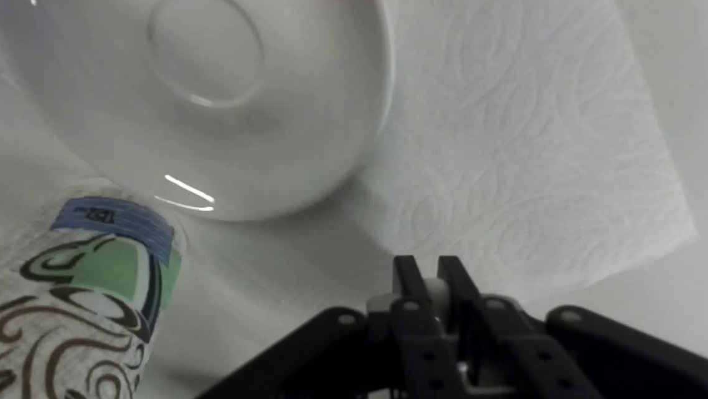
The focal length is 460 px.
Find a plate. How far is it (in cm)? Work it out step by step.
Position in the image: (214, 97)
Edge pixels: (39, 109), (387, 109)
Apparent span = 387 - 39 = 348 px
Physical span ≈ 12.3 cm
Distance = focal length × physical span / apparent span = 460 × 12.3 / 348 = 16.3 cm
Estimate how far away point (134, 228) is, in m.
0.192
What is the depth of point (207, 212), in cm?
18.3
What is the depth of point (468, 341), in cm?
13.3
